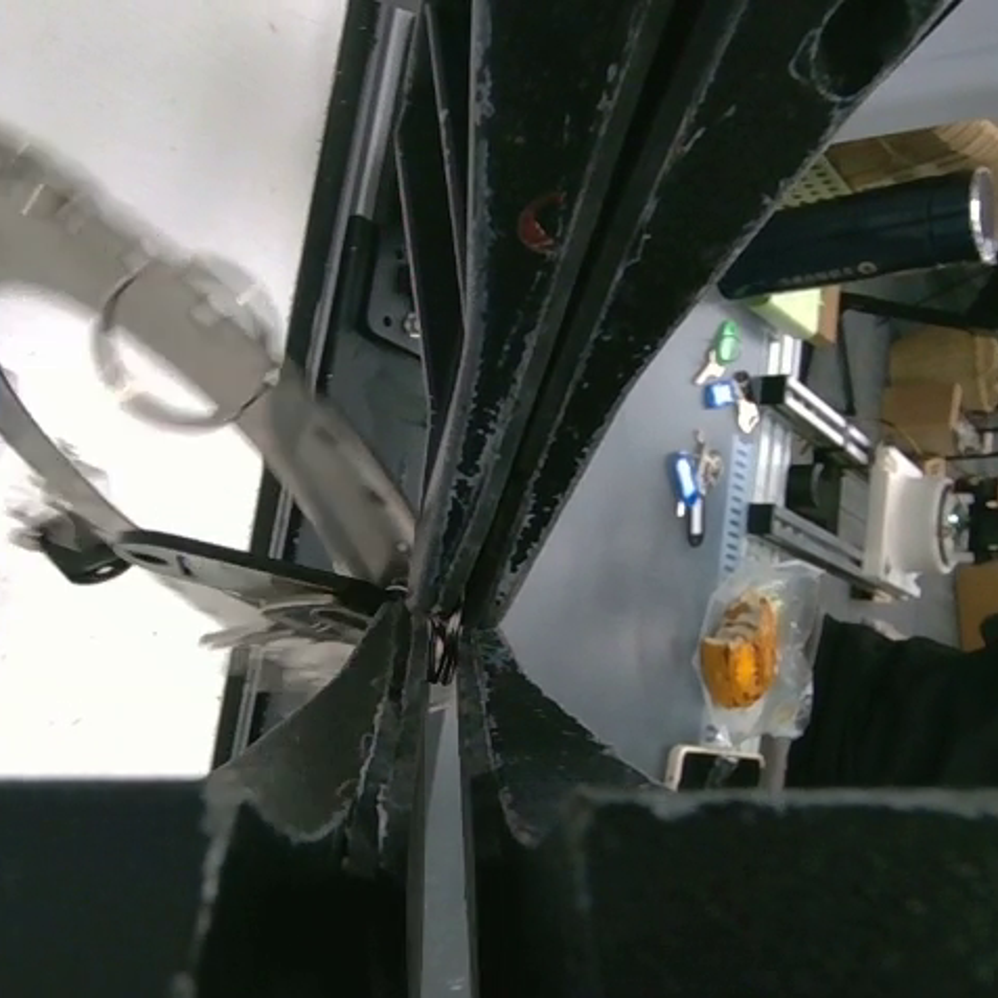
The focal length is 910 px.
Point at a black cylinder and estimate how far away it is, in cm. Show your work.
Pixel: (919, 224)
Edges: (849, 195), (861, 276)
Span in the image = sqrt((861 - 849)^2 + (276 - 195)^2) = 82 px
True span ≈ 6.4 cm
Depth = focal length * true span / span in the image = 910 * 6.4 / 82 = 71.0 cm
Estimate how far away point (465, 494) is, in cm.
11.3
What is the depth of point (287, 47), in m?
0.453
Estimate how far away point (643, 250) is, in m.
0.095
